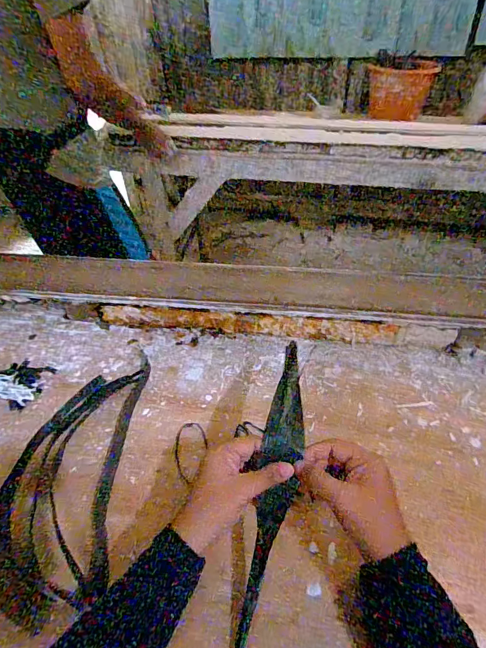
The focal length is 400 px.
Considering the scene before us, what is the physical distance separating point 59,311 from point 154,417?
29.8 cm

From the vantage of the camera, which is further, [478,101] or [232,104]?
[232,104]

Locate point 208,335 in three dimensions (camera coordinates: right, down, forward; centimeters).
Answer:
(-5.7, 2.0, 65.2)

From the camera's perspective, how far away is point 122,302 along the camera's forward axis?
64.9cm

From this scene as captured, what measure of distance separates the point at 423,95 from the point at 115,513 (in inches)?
74.30

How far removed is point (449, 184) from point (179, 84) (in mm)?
1675

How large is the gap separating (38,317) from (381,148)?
1.170 meters

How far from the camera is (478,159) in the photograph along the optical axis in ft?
4.243

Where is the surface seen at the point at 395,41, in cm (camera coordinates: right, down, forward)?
(72.6, -133.8, 190.6)

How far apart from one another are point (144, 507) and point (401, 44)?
228.9 centimetres

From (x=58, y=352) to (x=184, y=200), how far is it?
3.356 ft

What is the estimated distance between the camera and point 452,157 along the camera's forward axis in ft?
4.276

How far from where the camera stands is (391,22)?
6.187 feet

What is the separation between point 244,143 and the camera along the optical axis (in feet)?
4.608

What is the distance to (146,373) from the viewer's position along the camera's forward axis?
0.590m

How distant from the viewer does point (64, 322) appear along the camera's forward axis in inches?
26.82

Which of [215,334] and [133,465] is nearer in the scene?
[133,465]

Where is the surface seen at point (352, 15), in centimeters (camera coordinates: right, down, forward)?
(52.9, -148.5, 194.2)

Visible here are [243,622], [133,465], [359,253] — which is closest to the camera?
[243,622]

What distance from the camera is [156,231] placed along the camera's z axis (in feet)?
5.090

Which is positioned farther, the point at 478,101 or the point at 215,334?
the point at 478,101

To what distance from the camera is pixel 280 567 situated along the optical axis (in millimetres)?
371

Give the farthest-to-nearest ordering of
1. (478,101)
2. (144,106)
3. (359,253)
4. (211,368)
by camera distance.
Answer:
1. (478,101)
2. (144,106)
3. (359,253)
4. (211,368)
